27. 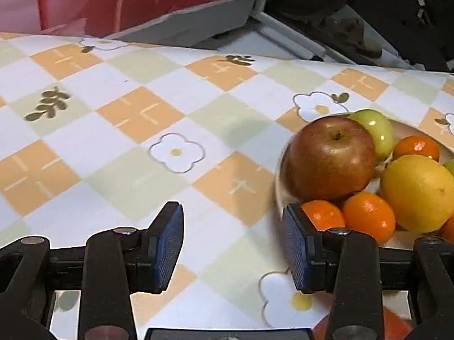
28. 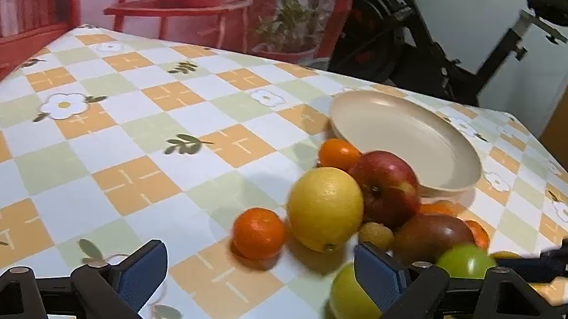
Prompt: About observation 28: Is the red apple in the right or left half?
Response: right

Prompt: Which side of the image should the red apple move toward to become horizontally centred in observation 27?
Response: left

